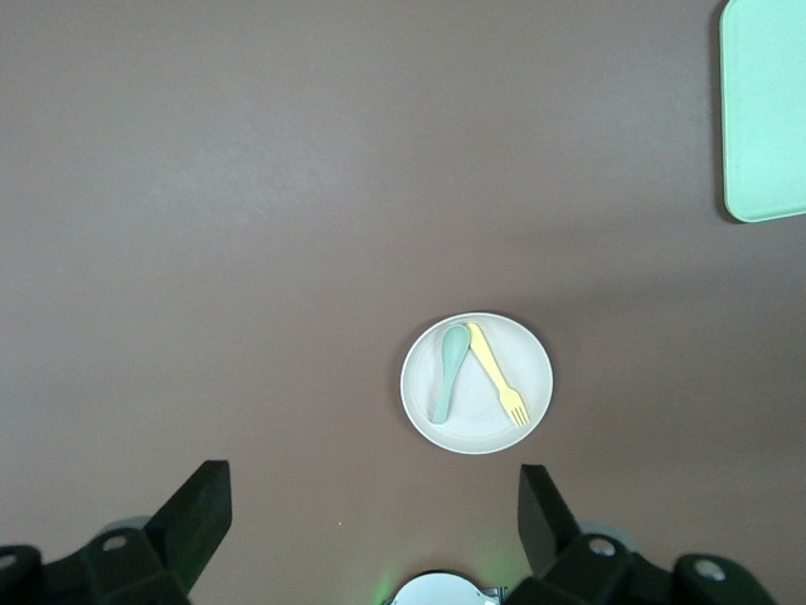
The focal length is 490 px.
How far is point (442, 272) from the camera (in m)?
0.636
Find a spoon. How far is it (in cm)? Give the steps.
Pixel: (457, 337)
Edges: (445, 421), (458, 325)
Apparent size = sqrt((458 - 445)**2 + (421 - 325)**2) = 97 px
Real size ~ 13.6 cm
Depth = focal length * real size / apparent size = 490 * 13.6 / 97 = 68.7 cm
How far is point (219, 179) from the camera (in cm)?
61.4
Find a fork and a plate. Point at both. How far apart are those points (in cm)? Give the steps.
Fork: pixel (510, 400), depth ~ 66.0 cm
Plate: pixel (480, 427), depth ~ 67.5 cm
Offset across the image ~ 5.6 cm
Depth offset = 67.5 - 66.0 = 1.5 cm
Total distance = sqrt(offset across the image**2 + depth offset**2) = sqrt(5.6**2 + 1.5**2) = 5.8 cm
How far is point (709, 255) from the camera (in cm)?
62.2
